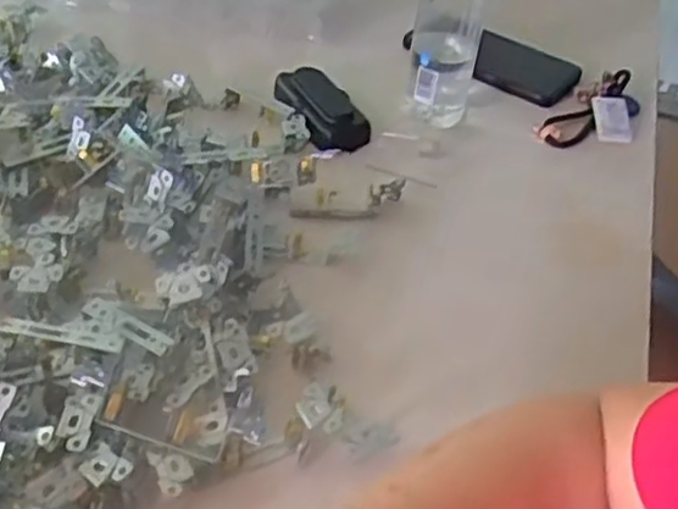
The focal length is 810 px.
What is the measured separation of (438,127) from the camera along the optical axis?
2.381ft

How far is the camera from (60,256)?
531 millimetres

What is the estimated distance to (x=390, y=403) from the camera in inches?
19.89

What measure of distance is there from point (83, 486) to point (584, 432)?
0.249 meters

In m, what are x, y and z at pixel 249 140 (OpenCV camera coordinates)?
(-0.075, -0.095, 0.672)

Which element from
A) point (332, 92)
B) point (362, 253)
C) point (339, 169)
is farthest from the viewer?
point (332, 92)

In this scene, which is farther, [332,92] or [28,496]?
[332,92]

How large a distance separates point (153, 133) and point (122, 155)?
0.240ft

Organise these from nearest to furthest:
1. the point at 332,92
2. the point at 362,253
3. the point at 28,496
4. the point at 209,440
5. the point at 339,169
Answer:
the point at 28,496 < the point at 209,440 < the point at 362,253 < the point at 339,169 < the point at 332,92

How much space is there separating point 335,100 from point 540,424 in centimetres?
39.6

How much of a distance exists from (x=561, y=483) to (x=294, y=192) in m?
0.320

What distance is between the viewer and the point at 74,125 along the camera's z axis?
1.972 feet

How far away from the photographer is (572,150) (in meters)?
0.724

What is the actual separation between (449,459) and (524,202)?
35.8 centimetres

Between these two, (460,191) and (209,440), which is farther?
(460,191)

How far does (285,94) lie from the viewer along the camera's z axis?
0.716 m

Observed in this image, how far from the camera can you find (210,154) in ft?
2.066

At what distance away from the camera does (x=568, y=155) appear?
0.720m

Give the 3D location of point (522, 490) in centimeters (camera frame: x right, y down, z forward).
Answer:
(7.8, 10.0, 35.4)

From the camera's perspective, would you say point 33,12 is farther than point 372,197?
Yes

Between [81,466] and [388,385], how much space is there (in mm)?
192

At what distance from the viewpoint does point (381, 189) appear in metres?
0.623

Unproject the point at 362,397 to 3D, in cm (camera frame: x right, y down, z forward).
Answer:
(1.4, 8.6, 49.9)
